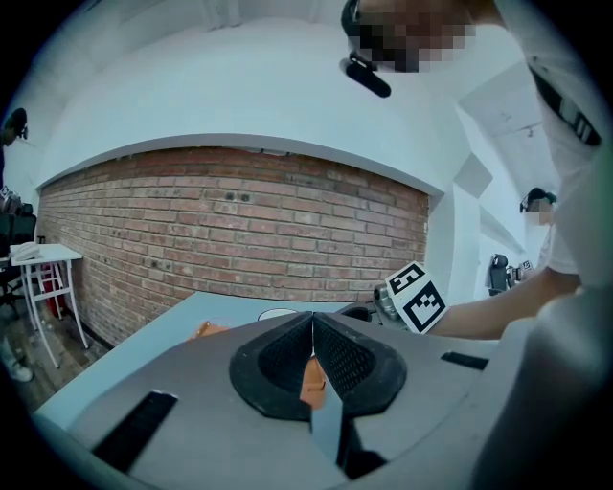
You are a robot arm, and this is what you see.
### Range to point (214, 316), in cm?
39.8 centimetres.

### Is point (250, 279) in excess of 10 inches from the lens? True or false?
true

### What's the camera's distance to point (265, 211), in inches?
It's 23.4 inches away.

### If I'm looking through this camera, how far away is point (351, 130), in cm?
Close to 51.0 centimetres.

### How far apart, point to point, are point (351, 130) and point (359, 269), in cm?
About 63.4 centimetres, straight-line.

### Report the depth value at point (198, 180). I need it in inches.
Point (198, 180) sits about 20.9 inches away.

